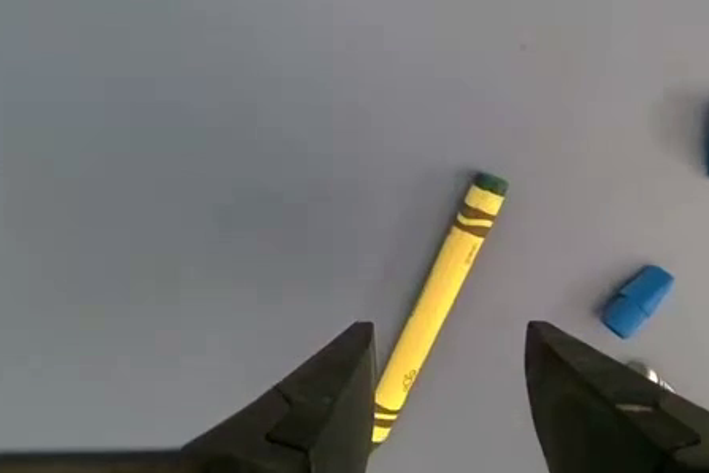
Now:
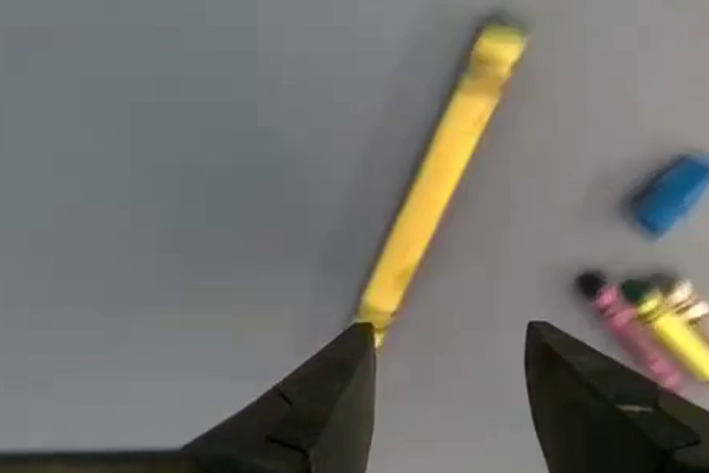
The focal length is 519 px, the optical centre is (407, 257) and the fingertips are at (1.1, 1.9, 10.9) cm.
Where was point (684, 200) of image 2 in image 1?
[645, 307]
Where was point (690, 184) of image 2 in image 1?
[650, 292]
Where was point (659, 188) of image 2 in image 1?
[622, 296]
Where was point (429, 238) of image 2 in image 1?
[431, 345]
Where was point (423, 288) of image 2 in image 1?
[426, 389]
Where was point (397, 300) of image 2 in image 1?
[402, 399]
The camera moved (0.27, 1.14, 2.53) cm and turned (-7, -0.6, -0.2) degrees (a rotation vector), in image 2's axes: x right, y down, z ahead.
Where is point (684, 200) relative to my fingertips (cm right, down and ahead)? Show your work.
Match in image 1: (645, 307)
Lens distortion: small
With the camera's turn undone = (645, 307) rotated by (7, 0.6, 0.2) degrees = (650, 244)
Disparity in y = 244 - 200 = 44 px
Pixels from centre = 244 - 257 = -13 px
Depth = (focal length × move down - pixels from centre × move ahead) / disparity = (519 × 1.14 - (-13) × 2.53) / 44 = (591.66 - (-32.89)) / 44 = 624.55 / 44 = 14.2 cm
Right of the camera = (x - centre x) × depth / focal length = (684 - 407) × 14.2 / 519 = 7.6 cm
Down from the camera = (y - centre y) × depth / focal length = (200 - 257) × 14.2 / 519 = -1.6 cm
From the fingertips = (right, down, depth) - fingertips = (7.6, -1.6, 14.2) - (1.1, 1.9, 10.9) = (6.5, -3.5, 3.3) cm
Is that point where the fingertips would close? no
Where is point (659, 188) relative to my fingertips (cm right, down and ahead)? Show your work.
Match in image 1: (622, 296)
Lens distortion: small
With the camera's turn undone = (622, 296) rotated by (7, 0.6, 0.2) degrees = (628, 233)
Disparity in y = 233 - 188 = 45 px
Pixels from centre = 233 - 257 = -24 px
Depth = (focal length × move down - pixels from centre × move ahead) / disparity = (519 × 1.14 - (-24) × 2.53) / 45 = (591.66 - (-60.72)) / 45 = 652.38 / 45 = 14.5 cm
Right of the camera = (x - centre x) × depth / focal length = (659 - 407) × 14.5 / 519 = 7.0 cm
Down from the camera = (y - centre y) × depth / focal length = (188 - 257) × 14.5 / 519 = -1.9 cm
From the fingertips = (right, down, depth) - fingertips = (7.0, -1.9, 14.5) - (1.1, 1.9, 10.9) = (5.9, -3.8, 3.6) cm
Is that point where the fingertips would close? no
